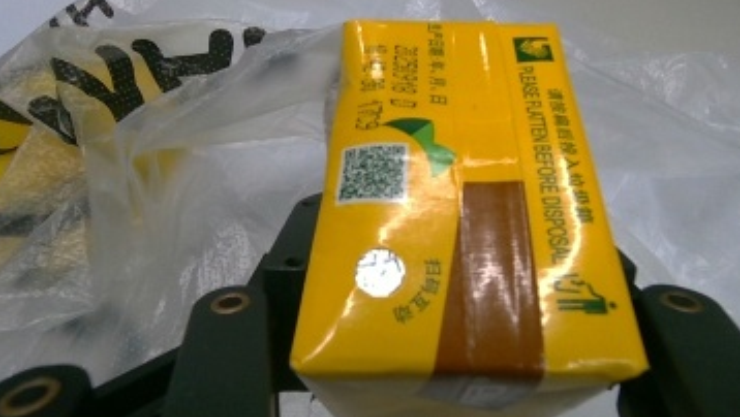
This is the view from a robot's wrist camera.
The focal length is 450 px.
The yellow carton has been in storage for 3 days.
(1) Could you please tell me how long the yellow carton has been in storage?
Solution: 3 days
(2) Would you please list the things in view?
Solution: Yellow carton, clear plastic bag, dark gripper parts
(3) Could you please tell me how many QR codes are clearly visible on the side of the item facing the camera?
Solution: There is one QR code.
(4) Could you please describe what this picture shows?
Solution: A yellow carton with a brown stripe and printed text sits between dark gripper parts, with a clear printed plastic bag behind it.
(5) Any idea how far the surface at column 118, row 411 is from the yellow drink carton near column 461, row 209? No need to be exact.
Solution: The surface at column 118, row 411 and the yellow drink carton near column 461, row 209 are 6 cm apart.
